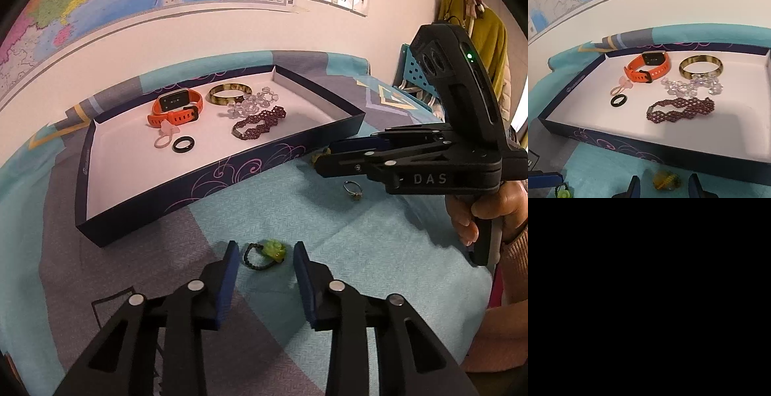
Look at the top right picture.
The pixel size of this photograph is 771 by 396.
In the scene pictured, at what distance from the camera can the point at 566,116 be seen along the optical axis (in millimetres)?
242

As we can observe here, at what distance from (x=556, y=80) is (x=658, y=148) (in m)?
0.412

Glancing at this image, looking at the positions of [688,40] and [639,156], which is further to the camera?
[688,40]

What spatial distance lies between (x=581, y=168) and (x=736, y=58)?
0.810ft

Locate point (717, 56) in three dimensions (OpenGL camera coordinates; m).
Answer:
(0.099, 0.067, -0.238)

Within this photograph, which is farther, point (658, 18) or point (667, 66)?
point (658, 18)

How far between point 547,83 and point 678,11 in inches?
15.61

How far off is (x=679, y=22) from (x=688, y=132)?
247 mm

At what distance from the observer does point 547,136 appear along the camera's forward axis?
228mm

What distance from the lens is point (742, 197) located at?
0.093 metres

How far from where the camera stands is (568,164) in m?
0.171

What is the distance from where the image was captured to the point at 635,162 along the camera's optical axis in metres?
0.146

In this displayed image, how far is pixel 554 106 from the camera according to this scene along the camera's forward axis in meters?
0.244

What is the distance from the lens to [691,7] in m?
0.286

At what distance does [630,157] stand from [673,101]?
3.09 inches

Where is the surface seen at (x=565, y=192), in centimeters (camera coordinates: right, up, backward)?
(-8.5, -8.4, -13.3)

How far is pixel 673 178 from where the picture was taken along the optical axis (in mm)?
112

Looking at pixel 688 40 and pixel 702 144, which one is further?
pixel 688 40

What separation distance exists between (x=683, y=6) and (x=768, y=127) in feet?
0.865

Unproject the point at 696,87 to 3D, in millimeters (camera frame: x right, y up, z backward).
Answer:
(56, 15, -201)

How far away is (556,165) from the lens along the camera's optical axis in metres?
0.174

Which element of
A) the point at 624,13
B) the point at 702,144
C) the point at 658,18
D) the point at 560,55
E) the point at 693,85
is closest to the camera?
the point at 702,144

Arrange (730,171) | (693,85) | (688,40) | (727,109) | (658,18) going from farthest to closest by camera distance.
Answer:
(658,18)
(688,40)
(693,85)
(727,109)
(730,171)
